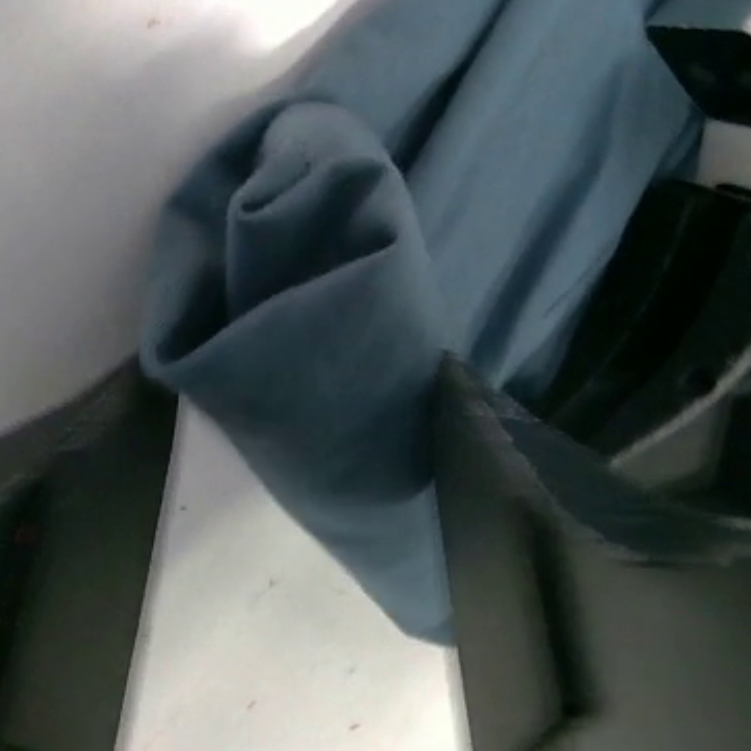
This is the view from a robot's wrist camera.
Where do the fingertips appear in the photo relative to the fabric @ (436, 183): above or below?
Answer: below
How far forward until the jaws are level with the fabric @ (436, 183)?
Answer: 4.1 cm
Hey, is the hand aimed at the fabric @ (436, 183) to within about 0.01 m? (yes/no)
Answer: no
